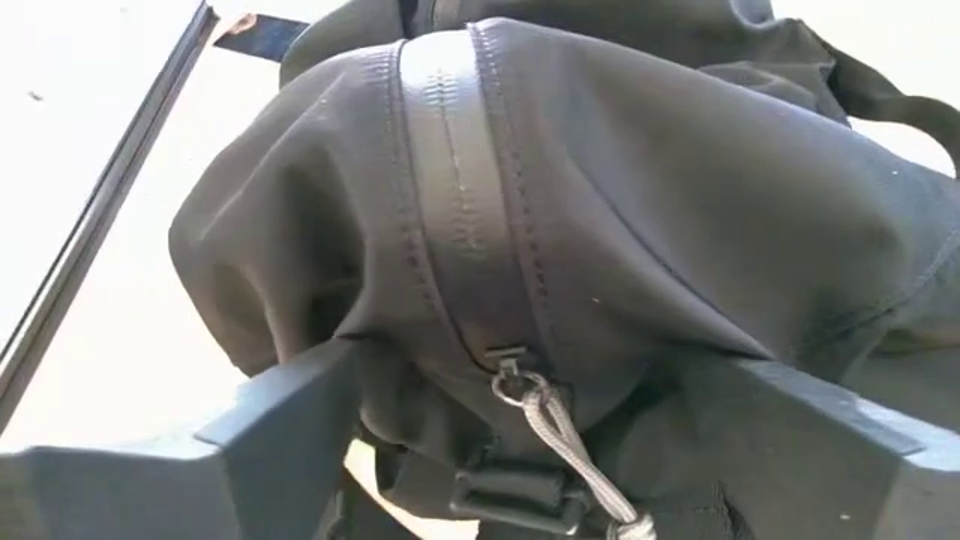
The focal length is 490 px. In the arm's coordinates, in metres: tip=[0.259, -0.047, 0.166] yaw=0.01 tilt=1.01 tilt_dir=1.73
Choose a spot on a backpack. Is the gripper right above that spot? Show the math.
Backpack: at (558, 194)
Spot straight below the gripper: (529, 359)
Error right in the picture ≈ 0.013 m
Error up in the picture ≈ 0.008 m
Picture right, in the arm's axes = (cos(yaw), sin(yaw)) = (cos(0.01), sin(0.01)) = (1.000, 0.010)
Picture up, in the arm's axes = (-sin(yaw), cos(yaw)) = (-0.010, 1.000)
Move = error right × picture right + error up × picture up = 0.013 × (1.000, 0.010) + 0.008 × (-0.010, 1.000) = (0.013, 0.008) m
New position = tip + move = (0.259, -0.047) + (0.013, 0.008) = (0.272, -0.039) m
Length of the move = √(0.013² + 0.008²) = 0.015 m
Lined up (within 0.02 m)? 0.015 < 0.02, so yes
